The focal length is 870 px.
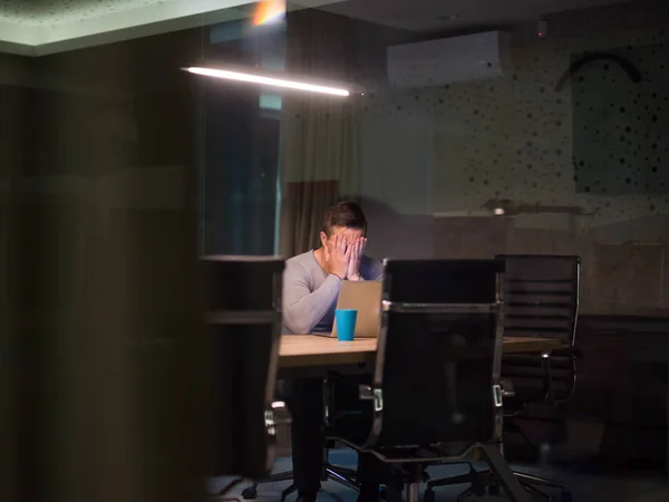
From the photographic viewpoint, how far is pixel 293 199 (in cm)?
593

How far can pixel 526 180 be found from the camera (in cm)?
559

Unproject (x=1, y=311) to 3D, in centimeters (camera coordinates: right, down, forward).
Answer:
(-29, 5, 76)

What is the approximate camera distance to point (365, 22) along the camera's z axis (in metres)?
5.96

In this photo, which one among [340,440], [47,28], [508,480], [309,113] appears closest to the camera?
[47,28]

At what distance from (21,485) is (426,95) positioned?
547cm

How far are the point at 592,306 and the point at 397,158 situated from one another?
67.7 inches

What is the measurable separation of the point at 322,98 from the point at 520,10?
1492 millimetres

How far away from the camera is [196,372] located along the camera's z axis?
82 cm

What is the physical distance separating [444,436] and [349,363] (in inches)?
16.4

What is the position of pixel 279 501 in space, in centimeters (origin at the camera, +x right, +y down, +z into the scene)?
(-26, 118, 410)

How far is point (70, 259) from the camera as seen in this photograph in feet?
2.60

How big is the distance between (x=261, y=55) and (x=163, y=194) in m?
4.98

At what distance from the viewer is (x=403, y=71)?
5988mm

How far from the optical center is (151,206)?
2.62ft

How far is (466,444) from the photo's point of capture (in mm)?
3158

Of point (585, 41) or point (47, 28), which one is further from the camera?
point (585, 41)

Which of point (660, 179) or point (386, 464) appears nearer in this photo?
point (386, 464)

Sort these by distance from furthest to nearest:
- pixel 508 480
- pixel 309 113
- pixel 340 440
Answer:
pixel 309 113 → pixel 508 480 → pixel 340 440

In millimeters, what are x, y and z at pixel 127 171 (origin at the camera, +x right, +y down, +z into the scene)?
(-189, -73, 797)

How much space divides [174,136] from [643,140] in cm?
482

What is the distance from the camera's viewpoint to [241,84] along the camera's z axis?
3.31m
